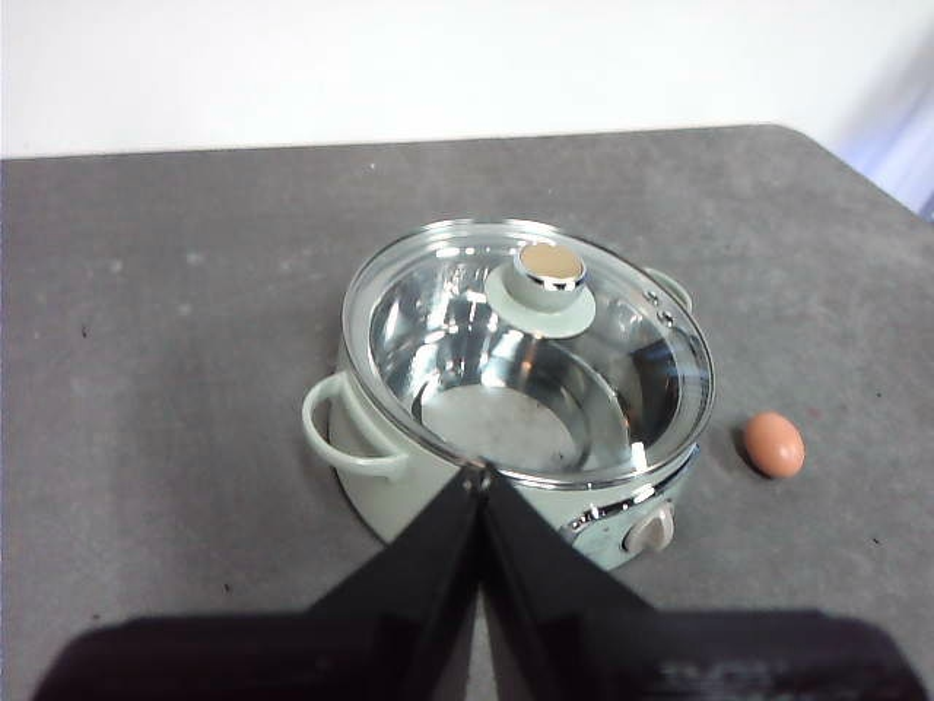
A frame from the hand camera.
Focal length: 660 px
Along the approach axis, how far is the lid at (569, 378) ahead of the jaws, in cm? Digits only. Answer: 36
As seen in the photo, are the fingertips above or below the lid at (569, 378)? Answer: below
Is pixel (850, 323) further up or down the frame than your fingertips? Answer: up
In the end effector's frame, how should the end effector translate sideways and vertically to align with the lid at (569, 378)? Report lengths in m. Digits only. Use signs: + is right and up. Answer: (0.07, -0.13)
